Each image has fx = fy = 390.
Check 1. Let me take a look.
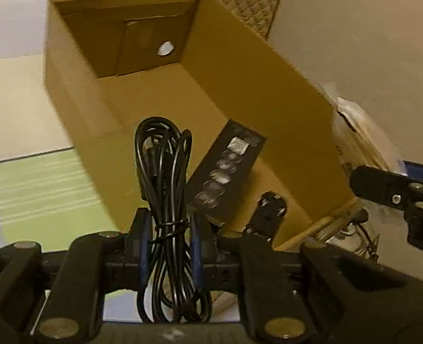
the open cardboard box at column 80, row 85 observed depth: 0.325 m
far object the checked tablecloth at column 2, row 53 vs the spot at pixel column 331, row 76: the spot at pixel column 331, row 76
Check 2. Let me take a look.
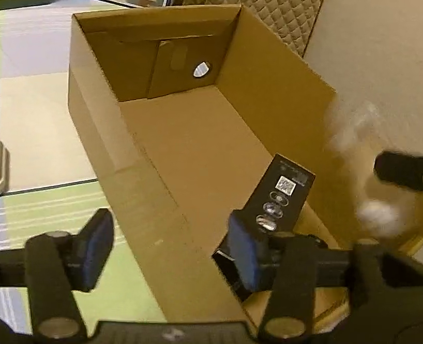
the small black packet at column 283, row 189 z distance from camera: 0.330 m
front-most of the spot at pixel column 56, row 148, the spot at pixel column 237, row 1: the spot at pixel column 56, row 148
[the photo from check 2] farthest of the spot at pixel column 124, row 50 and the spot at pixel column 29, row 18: the spot at pixel column 29, row 18
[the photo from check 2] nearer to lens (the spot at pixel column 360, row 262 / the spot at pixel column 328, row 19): the spot at pixel column 360, row 262
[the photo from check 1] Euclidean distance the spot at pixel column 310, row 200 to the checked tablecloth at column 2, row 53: 0.444 m
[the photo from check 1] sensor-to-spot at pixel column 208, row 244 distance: 0.115 m
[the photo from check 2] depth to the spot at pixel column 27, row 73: 0.440 m
